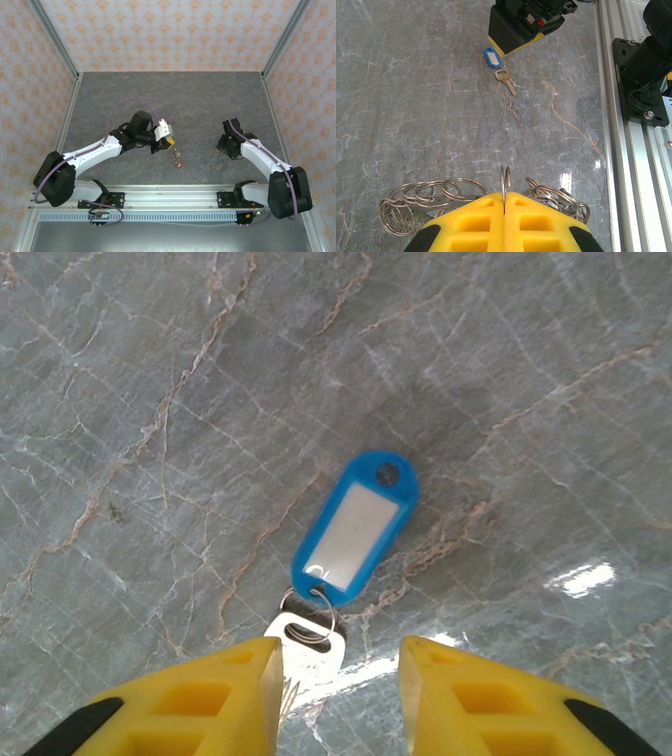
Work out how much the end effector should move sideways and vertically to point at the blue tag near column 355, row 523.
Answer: Right: 0.4 cm, up: 1.8 cm.
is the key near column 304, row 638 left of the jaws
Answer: Yes.
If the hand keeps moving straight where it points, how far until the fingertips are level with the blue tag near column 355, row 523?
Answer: ~2.9 cm.
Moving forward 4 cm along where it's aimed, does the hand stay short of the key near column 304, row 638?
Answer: No.
